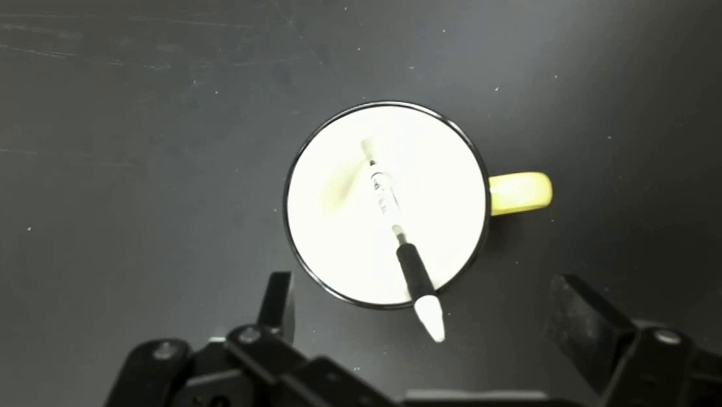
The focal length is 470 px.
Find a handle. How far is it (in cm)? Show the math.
Pixel: (521, 190)
Endpoints: (517, 173), (523, 211)
Span in the image = √((523 - 517)² + (211 - 173)²) = 38 px
True span ≈ 1.8 cm
Depth = focal length · true span / span in the image = 470 · 1.8 / 38 = 22.3 cm
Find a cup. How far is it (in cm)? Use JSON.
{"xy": [339, 234], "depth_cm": 23.5}
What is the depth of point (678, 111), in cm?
26.9
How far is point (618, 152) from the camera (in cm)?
27.6
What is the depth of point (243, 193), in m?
0.328
